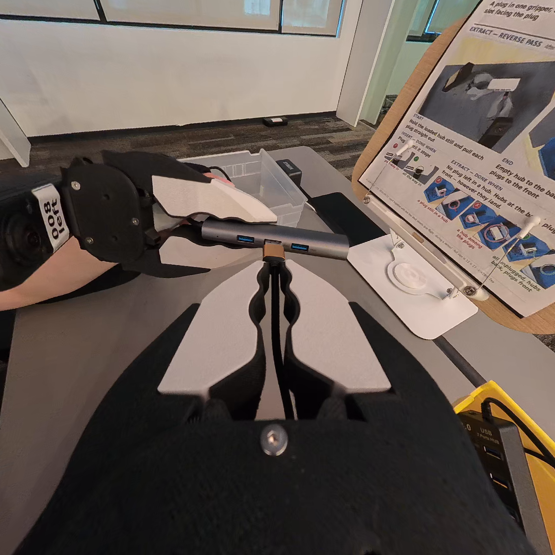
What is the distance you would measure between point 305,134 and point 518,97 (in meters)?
2.898

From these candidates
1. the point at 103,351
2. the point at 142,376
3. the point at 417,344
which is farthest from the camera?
the point at 417,344

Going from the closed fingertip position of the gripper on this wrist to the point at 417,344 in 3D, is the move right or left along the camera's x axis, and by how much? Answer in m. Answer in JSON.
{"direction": "right", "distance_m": 0.229}

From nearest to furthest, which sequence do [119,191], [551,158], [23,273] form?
[23,273], [119,191], [551,158]

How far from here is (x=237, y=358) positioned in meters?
0.073

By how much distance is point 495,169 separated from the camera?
0.859ft

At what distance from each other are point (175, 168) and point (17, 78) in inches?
112.69

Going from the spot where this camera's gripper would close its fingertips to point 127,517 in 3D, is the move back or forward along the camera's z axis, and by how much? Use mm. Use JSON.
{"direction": "back", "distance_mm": 105}

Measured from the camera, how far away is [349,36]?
259.9 centimetres

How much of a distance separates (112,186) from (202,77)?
2890 millimetres

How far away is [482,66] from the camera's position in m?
0.264

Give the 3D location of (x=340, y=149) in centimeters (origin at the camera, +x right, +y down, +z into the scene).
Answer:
(68.6, -140.2, 255.3)

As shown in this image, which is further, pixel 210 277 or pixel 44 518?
pixel 210 277

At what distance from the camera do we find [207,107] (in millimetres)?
2457

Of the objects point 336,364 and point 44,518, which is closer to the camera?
point 44,518

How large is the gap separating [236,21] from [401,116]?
9.307ft

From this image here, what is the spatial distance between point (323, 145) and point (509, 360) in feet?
8.930

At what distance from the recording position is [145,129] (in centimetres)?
238.1

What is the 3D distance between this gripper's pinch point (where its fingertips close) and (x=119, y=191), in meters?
0.122

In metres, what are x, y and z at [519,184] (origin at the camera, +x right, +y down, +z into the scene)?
(0.258, -0.099, 0.248)

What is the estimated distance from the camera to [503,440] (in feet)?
0.680

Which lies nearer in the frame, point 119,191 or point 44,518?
point 44,518

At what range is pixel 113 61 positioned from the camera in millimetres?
1929

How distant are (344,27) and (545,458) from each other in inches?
146.52

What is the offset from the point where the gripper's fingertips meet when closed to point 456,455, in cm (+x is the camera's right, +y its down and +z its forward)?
(4.1, 4.6, -9.4)

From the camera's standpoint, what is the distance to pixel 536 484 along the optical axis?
23.4cm

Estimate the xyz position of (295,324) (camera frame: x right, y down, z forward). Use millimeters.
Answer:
(7, 17, 85)
